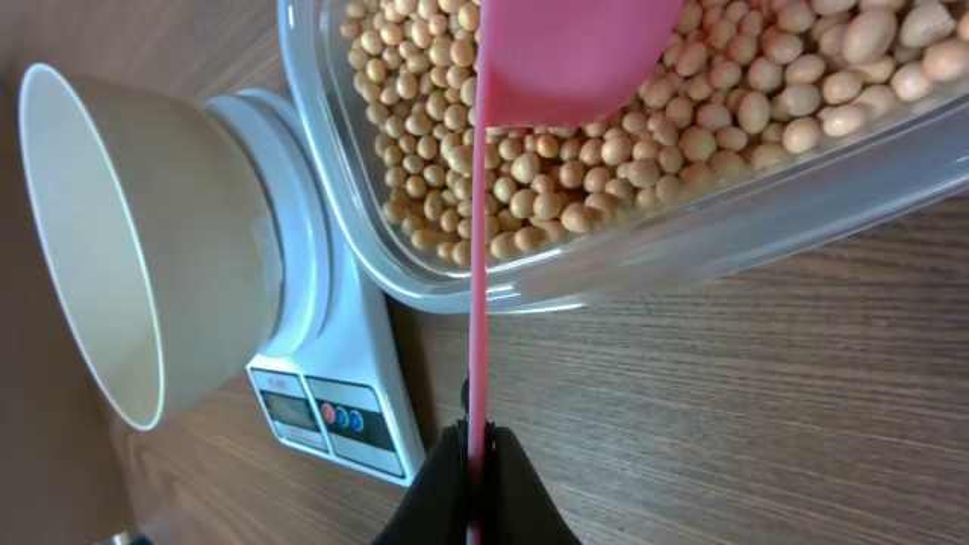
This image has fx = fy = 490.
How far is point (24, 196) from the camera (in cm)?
78.8
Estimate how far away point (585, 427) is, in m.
0.191
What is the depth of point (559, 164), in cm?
16.4
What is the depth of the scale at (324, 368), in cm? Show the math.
Physical span ≈ 21.2 cm
Opposite edges: (251, 90), (350, 466)
Span in pixels = √((350 - 251)² + (466 - 90)²) = 389 px
Depth = focal length · physical span / span in pixels = 490 · 21.2 / 389 = 26.7 cm
